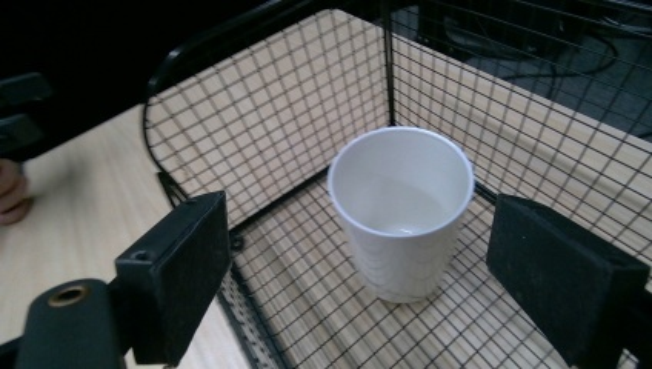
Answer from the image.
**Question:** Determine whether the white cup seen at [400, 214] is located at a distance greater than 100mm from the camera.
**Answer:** yes

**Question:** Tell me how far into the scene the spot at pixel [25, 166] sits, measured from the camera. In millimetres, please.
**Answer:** 429mm

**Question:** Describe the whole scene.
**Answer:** A black wire mesh basket rests on a pale wood-grain surface and holds a single white cup that is open at the top. The two black jaws of a gripper reach in from the left and right edges of the view. The background is mostly dark, with some cables visible at the upper right and what look like fingertips at the far left edge.

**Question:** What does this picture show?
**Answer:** A white cup sits inside a black wire mesh basket on a light wooden surface, with a gripper's dark jaws on either side.

